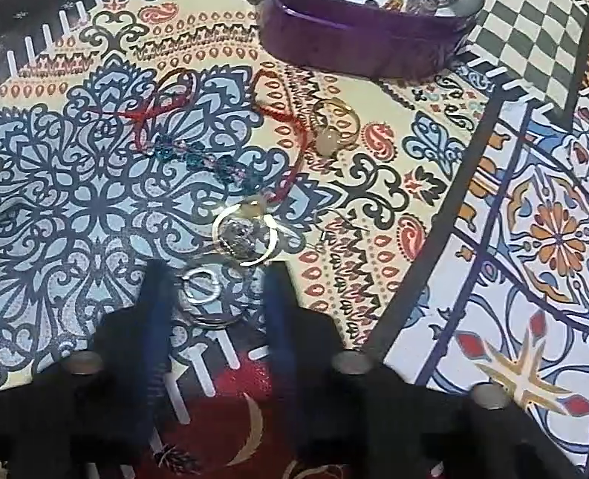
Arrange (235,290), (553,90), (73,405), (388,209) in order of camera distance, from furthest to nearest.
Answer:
(553,90), (388,209), (235,290), (73,405)

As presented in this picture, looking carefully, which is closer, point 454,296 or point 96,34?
point 454,296

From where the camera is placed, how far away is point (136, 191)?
5.19 inches

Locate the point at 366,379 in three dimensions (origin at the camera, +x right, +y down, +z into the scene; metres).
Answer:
(0.014, 0.026, 0.082)

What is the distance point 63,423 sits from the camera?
6.3 cm

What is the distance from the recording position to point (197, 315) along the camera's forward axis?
121 millimetres

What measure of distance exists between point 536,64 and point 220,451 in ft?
0.721

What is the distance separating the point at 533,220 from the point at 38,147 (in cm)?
18.8

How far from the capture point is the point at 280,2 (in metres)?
0.147

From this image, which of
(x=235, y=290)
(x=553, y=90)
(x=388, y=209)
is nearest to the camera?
(x=235, y=290)

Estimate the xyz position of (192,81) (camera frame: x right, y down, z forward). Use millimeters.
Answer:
(-36, -56, 154)

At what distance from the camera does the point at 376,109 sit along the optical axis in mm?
168

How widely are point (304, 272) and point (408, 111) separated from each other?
8.3 cm

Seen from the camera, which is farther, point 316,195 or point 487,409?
point 316,195

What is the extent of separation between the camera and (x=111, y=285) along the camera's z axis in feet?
0.394

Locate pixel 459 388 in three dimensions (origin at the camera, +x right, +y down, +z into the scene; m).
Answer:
(0.049, 0.044, 0.123)

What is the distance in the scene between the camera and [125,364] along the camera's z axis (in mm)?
81

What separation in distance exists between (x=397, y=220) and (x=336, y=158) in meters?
0.030

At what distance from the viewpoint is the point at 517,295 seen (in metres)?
0.146

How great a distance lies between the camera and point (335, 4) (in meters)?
0.142

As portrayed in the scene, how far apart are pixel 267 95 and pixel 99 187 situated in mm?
67

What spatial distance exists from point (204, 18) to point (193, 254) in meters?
0.102

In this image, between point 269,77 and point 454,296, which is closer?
point 454,296
